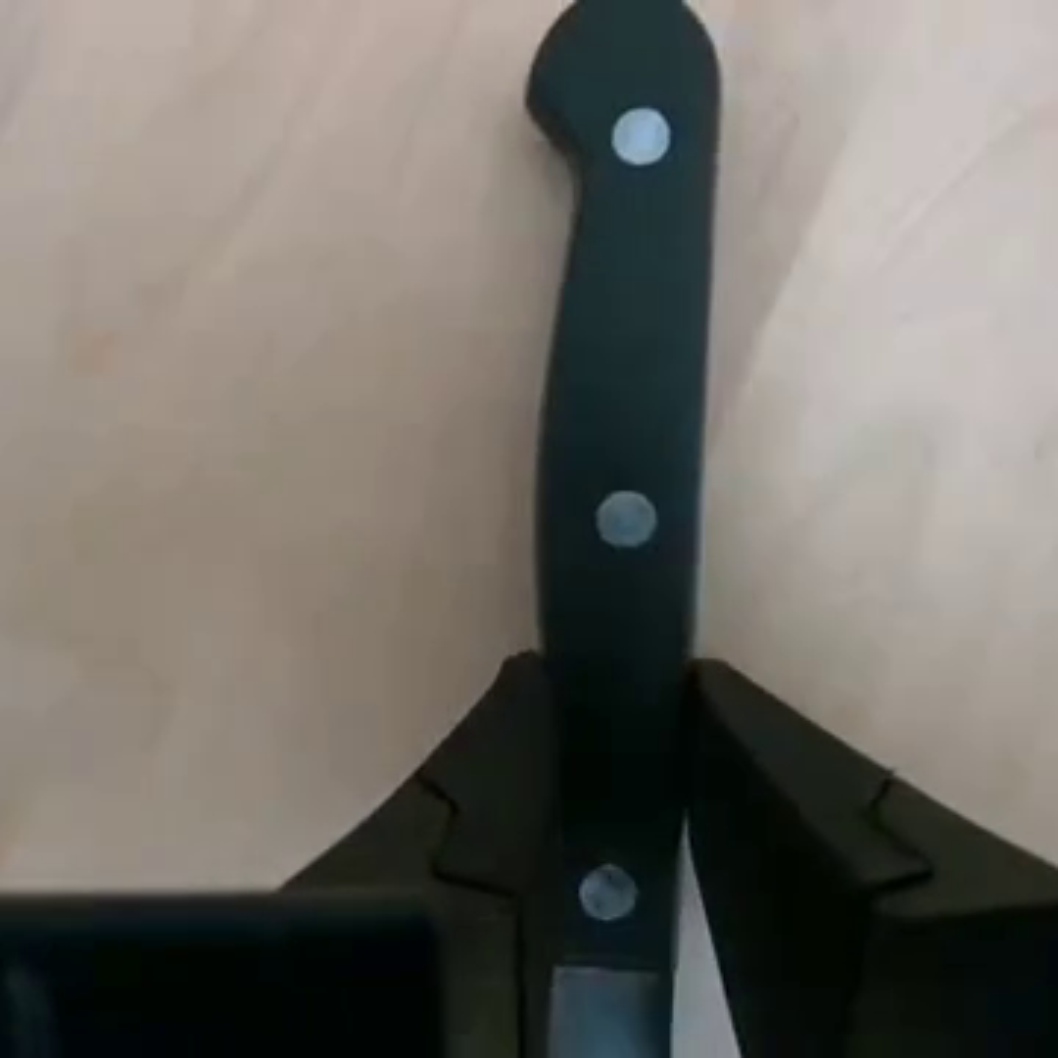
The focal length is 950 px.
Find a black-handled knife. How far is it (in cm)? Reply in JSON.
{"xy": [627, 351], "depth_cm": 8.3}
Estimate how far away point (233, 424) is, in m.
0.085
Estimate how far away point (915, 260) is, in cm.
8.6
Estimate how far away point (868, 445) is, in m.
0.087
